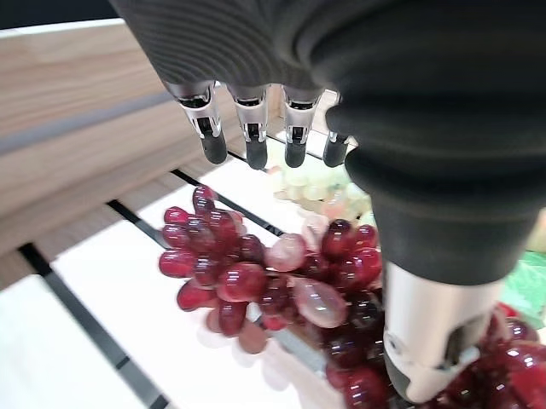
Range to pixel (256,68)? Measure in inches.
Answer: 3.0 in
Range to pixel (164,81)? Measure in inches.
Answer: 3.6 in
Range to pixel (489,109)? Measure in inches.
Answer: 1.8 in
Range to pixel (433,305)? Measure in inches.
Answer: 2.9 in
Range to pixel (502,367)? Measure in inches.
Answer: 4.7 in
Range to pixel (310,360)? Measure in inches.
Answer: 6.5 in
